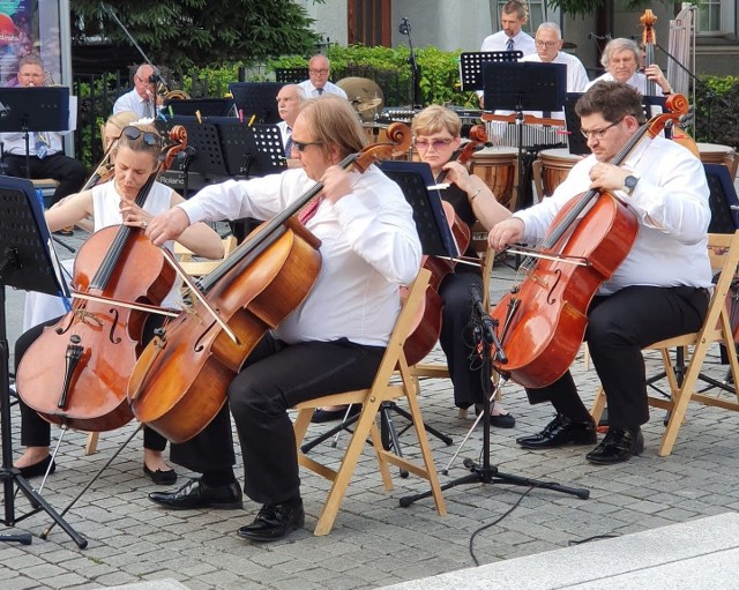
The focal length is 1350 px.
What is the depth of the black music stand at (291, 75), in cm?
1300.8
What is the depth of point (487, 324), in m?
4.766
